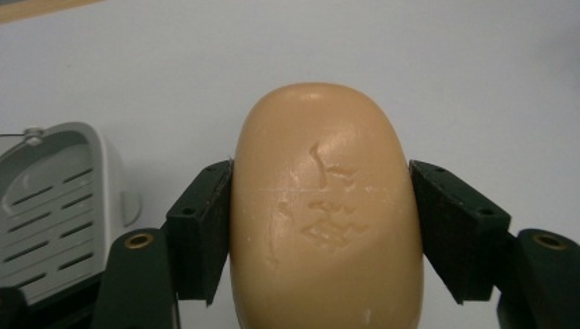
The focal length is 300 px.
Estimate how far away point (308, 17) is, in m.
0.313
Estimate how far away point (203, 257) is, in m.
0.068
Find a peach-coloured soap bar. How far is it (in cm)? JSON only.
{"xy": [327, 254], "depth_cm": 7.3}
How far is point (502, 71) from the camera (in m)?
0.280
